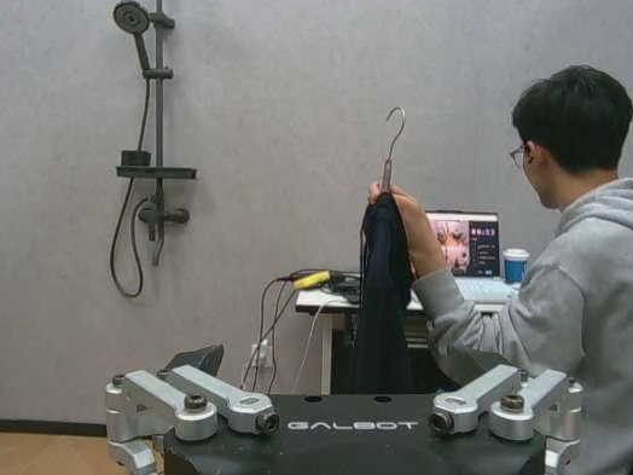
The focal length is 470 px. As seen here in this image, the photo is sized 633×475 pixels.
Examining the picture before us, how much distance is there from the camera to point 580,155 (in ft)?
2.800

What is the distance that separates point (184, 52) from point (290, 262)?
2.887ft

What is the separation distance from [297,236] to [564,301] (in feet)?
3.883

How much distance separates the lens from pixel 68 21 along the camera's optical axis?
178.2cm

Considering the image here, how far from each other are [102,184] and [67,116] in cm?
28.8

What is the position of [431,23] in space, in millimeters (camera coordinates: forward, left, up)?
(1714, -414, 767)

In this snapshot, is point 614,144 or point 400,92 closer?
point 614,144

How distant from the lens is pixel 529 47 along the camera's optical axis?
5.593ft

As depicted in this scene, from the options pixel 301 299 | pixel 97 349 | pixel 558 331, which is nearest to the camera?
pixel 558 331

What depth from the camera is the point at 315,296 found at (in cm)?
140.9

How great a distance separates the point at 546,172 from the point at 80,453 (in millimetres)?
1903

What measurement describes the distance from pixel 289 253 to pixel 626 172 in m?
1.266

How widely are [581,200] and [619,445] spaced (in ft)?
1.300

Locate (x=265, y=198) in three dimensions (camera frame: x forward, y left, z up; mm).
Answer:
(1808, 194, 145)

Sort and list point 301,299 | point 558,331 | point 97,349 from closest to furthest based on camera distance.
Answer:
point 558,331 → point 301,299 → point 97,349

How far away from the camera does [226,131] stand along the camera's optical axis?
179.1cm

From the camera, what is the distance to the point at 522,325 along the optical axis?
0.761m

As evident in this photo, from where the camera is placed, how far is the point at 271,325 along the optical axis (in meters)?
1.853

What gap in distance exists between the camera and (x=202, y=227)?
1831mm

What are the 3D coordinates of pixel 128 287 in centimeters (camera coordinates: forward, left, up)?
(186.7, 74.1, -19.7)

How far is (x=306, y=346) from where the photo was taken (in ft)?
6.037

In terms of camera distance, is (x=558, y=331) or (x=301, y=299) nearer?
(x=558, y=331)

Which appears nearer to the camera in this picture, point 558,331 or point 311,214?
point 558,331
